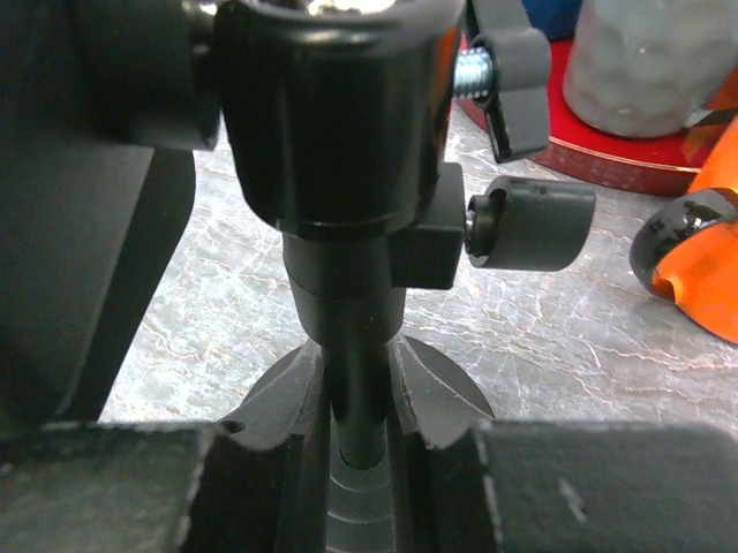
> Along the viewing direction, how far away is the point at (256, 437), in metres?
0.068
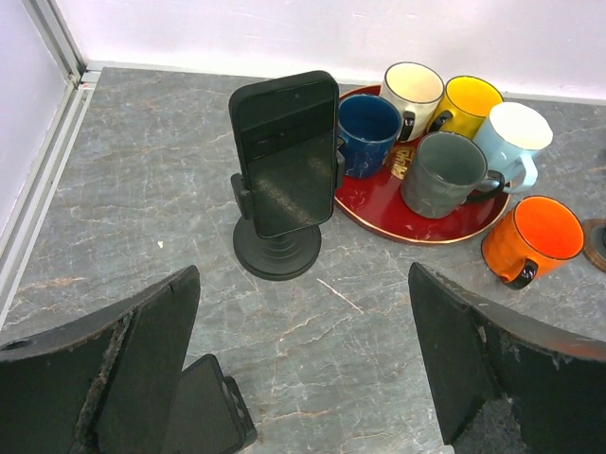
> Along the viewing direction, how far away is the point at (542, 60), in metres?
0.655
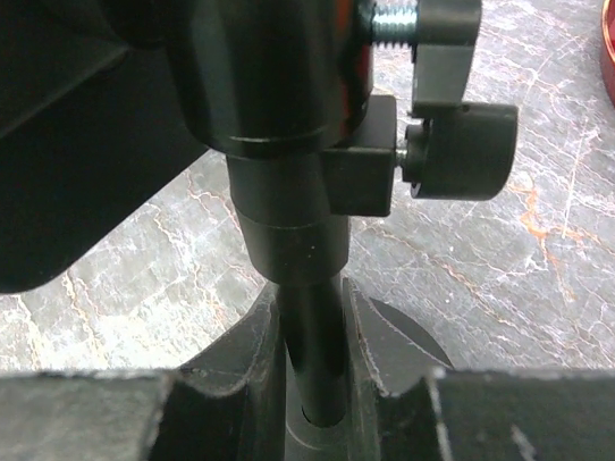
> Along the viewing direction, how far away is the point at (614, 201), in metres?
0.228
